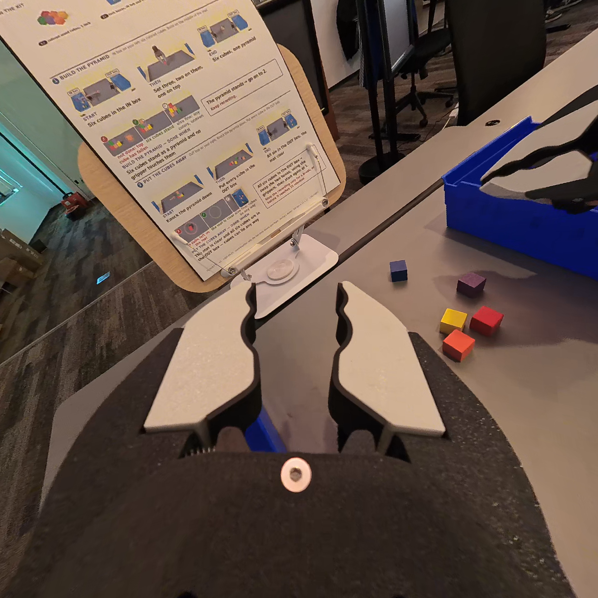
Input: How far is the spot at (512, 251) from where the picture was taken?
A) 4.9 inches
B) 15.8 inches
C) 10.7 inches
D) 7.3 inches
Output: B) 15.8 inches
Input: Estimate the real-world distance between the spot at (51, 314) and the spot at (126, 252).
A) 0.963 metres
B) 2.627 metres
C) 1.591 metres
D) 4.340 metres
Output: A) 0.963 metres
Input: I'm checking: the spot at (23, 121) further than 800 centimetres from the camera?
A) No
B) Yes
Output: A) No
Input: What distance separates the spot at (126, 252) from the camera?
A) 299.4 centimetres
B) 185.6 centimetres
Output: A) 299.4 centimetres
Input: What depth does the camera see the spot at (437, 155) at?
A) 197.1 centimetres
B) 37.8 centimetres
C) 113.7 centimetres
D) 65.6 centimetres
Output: D) 65.6 centimetres
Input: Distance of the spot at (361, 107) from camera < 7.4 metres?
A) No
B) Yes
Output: B) Yes
